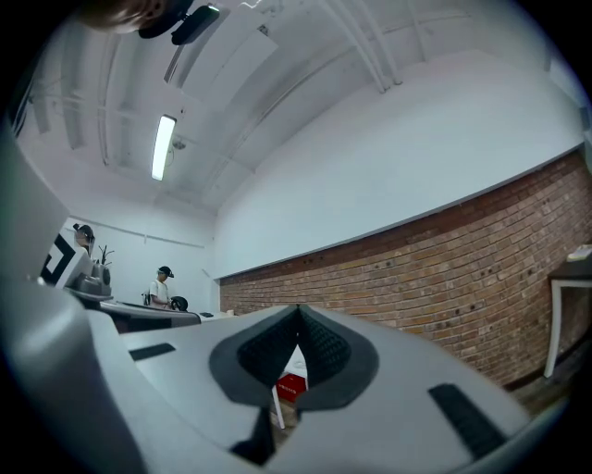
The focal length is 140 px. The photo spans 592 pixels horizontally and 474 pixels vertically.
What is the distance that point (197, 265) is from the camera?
8.963 feet

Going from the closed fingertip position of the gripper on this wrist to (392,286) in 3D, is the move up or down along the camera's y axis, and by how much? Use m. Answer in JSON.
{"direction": "down", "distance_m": 0.290}

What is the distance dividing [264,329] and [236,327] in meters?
0.01

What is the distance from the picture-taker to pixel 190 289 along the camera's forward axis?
2446 millimetres

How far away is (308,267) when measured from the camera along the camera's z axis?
4.406 ft

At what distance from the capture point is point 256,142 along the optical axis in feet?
6.16

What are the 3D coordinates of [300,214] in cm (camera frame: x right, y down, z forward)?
(3.0, -22.2, 136.2)

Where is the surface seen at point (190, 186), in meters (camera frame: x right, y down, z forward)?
(-2.388, -1.126, 2.583)

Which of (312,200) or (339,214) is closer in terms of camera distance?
(339,214)

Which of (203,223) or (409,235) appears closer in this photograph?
(409,235)

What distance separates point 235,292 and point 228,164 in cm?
228.6

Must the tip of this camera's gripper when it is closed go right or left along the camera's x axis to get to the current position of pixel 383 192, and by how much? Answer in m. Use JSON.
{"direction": "right", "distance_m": 0.614}

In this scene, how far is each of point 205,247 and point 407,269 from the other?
3656mm

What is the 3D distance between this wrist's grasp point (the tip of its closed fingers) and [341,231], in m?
0.99

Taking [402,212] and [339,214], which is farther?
[339,214]

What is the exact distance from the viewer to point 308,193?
1.35 metres

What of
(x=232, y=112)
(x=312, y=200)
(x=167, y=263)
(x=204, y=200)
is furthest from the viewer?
(x=204, y=200)

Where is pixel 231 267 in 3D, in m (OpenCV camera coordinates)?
(-1.084, 0.499, 2.171)

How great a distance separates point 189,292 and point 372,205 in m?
3.46

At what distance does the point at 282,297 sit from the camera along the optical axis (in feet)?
4.85

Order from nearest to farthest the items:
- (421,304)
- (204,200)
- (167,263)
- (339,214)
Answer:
(421,304) < (339,214) < (167,263) < (204,200)

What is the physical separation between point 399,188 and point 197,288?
11.930 ft

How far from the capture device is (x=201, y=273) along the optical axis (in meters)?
2.72

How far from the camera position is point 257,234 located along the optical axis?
5.928 feet

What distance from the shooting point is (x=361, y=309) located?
3.051 feet

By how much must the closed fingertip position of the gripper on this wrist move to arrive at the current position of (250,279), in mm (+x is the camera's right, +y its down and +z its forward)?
(-690, 574, 1871)

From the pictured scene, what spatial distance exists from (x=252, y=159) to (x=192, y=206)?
2177mm
